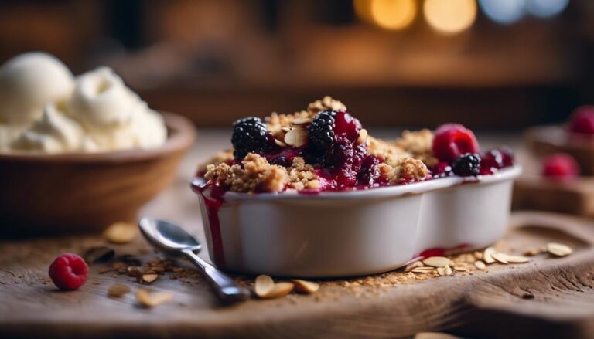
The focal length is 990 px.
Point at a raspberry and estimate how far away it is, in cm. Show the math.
Pixel: (453, 142)
Opposite edges: (433, 144), (476, 139)
Size in pixels = sqrt((476 - 433)^2 + (144 - 139)^2) = 43 px
Real size: about 2.2 cm
Distance from the camera = focal length * real size / size in pixels = 990 * 2.2 / 43 = 50.7 cm
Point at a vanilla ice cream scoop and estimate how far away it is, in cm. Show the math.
Pixel: (103, 100)
Opposite edges: (72, 95), (145, 106)
Size in pixels = sqrt((145 - 72)^2 + (106 - 95)^2) = 74 px
Real size: about 4.2 cm
Distance from the camera = focal length * real size / size in pixels = 990 * 4.2 / 74 = 56.2 cm
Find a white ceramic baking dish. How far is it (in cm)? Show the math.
Pixel: (355, 226)
Opposite edges: (206, 240), (508, 210)
Size in pixels = sqrt((508 - 206)^2 + (240 - 210)^2) = 303 px
Real size: about 14.1 cm
Distance from the camera = focal length * real size / size in pixels = 990 * 14.1 / 303 = 46.1 cm
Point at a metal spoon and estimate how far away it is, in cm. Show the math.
Pixel: (189, 248)
Opposite edges: (142, 218), (245, 299)
Size in pixels = sqrt((245 - 142)^2 + (299 - 218)^2) = 131 px
Real size: about 6.6 cm
Distance from the camera = focal length * real size / size in pixels = 990 * 6.6 / 131 = 49.9 cm
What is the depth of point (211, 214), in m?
0.472
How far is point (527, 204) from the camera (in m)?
0.664
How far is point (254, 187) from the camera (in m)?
0.453
